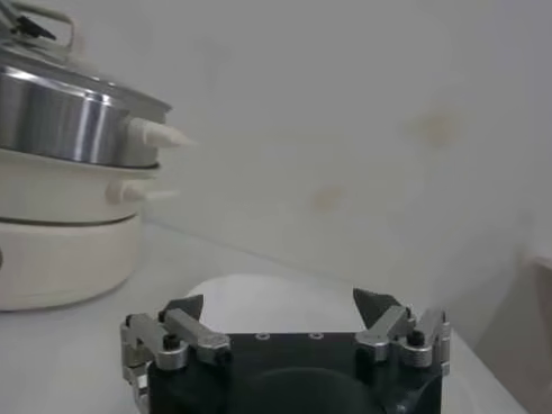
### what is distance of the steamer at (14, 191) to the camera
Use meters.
0.296

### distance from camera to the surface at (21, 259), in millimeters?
313

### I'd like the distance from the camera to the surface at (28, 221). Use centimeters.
31.1

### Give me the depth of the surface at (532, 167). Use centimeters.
68.8

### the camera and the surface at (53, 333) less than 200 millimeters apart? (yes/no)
No.

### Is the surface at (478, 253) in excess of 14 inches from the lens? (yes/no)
Yes.

